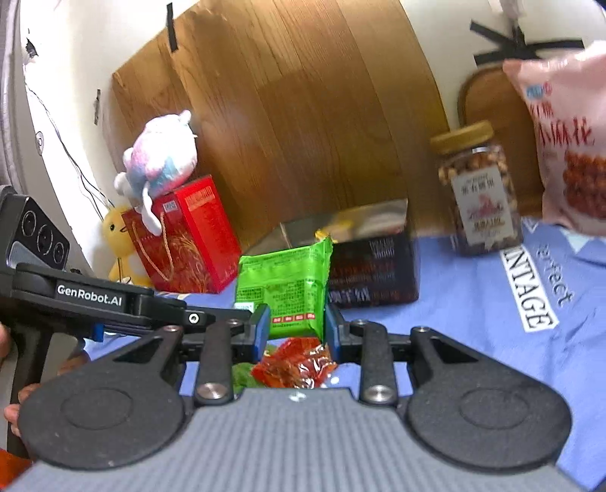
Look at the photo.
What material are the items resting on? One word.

Cloth

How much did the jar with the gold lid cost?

Can't tell from the photo

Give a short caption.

Gripper holding a green snack packet

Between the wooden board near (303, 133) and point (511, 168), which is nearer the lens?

Point (511, 168) is closer.

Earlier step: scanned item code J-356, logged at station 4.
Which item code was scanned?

J-356

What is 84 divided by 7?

12

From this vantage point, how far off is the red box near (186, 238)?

It's roughly 45.1 cm from the lens.

